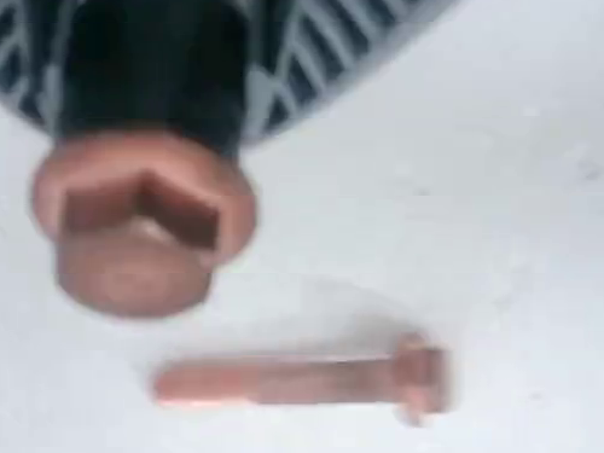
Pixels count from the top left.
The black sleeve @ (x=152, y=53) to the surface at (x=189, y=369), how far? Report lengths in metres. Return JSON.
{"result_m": 0.162}

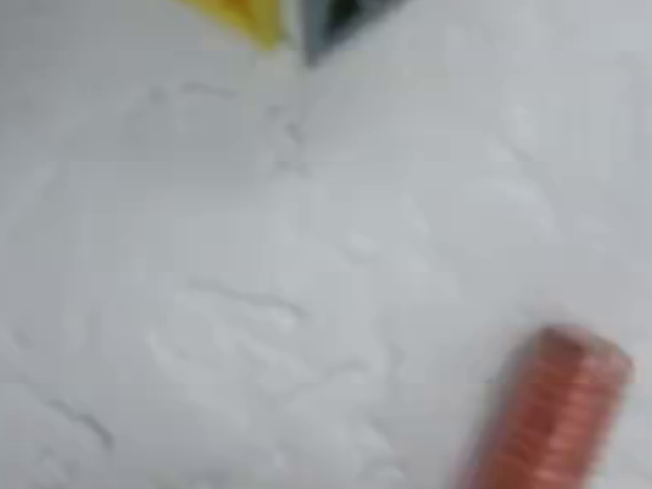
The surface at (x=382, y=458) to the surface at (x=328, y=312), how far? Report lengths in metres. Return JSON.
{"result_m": 0.027}

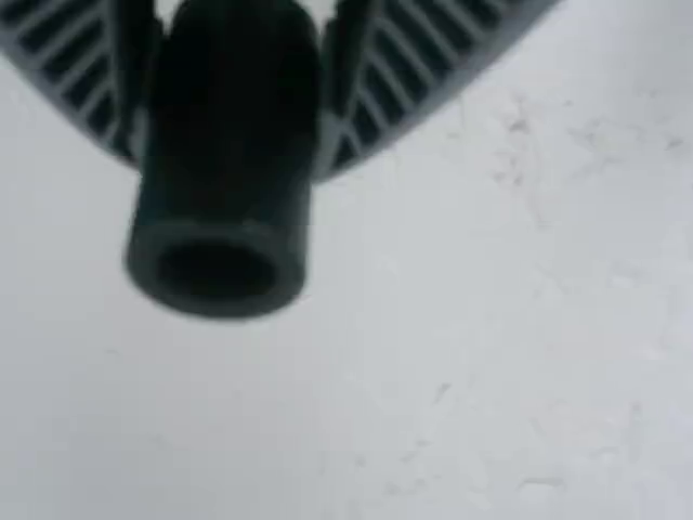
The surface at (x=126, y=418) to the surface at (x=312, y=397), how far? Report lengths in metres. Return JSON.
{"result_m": 0.096}

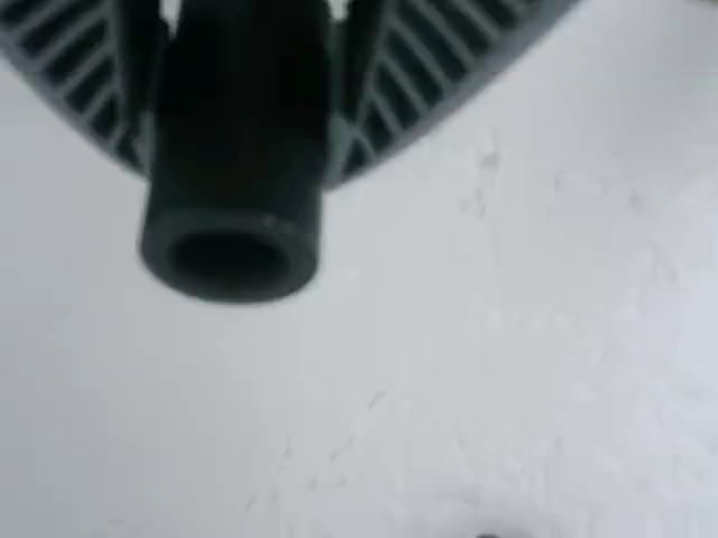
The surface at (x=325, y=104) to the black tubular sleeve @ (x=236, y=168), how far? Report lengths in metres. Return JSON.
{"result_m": 0.016}

